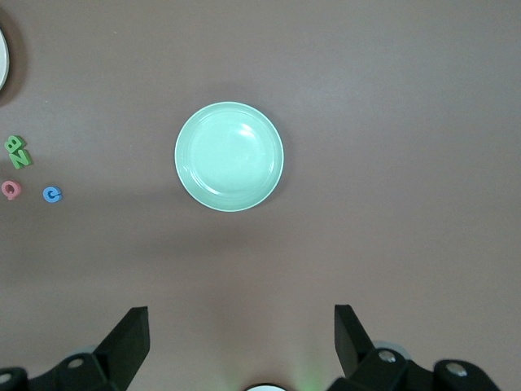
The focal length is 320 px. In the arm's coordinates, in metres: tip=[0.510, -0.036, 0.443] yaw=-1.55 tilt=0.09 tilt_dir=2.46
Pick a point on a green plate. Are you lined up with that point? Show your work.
Green plate: at (229, 158)
Going straight down, the gripper lands at: (267, 187)
Error right in the picture: about -0.071 m
Error up in the picture: about 0.052 m
Picture right, in the arm's axes = (cos(yaw), sin(yaw)) = (cos(-1.55), sin(-1.55)) = (0.021, -1.000)
Picture up, in the arm's axes = (-sin(yaw), cos(yaw)) = (1.000, 0.021)
Move = error right * picture right + error up * picture up = -0.071 * (0.021, -1.000) + 0.052 * (1.000, 0.021) = (0.051, 0.072) m
Goal = tip + move = (0.510, -0.036) + (0.051, 0.072) = (0.561, 0.036) m
Length of the move = sqrt(0.051^2 + 0.072^2) = 0.088 m
Lined up (within 0.02 m)? 0.088 >= 0.02, so no
